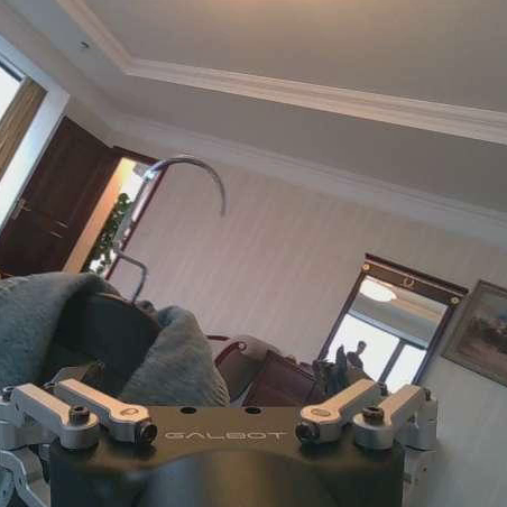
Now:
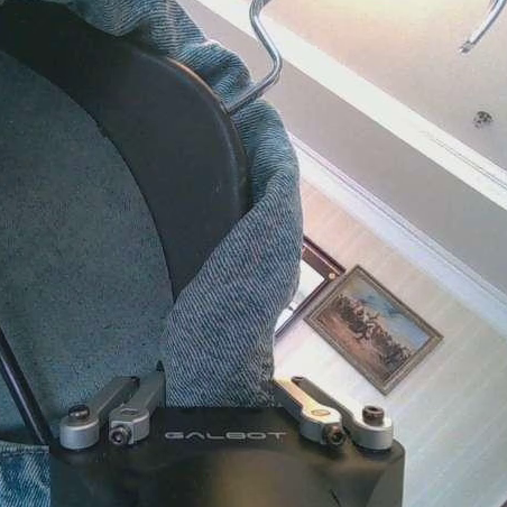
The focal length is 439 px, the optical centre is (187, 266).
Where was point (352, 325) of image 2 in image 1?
[502, 348]
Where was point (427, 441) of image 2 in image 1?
out of view
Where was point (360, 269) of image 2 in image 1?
[485, 284]
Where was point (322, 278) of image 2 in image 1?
[445, 306]
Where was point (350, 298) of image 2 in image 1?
[487, 319]
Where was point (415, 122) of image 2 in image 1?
[482, 115]
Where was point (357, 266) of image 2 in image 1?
[479, 281]
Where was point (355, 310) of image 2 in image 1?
[497, 329]
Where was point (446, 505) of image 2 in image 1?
out of view
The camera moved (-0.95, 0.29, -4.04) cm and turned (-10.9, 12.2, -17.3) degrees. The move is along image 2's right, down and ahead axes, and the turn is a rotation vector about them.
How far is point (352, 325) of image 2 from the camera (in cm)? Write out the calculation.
Match in image 1: (502, 348)
Lens distortion: too large to triangulate
Depth ~ 336.5 cm
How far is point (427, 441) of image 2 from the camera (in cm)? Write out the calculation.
Match in image 1: out of view, so can't triangulate
Depth ~ 309.2 cm
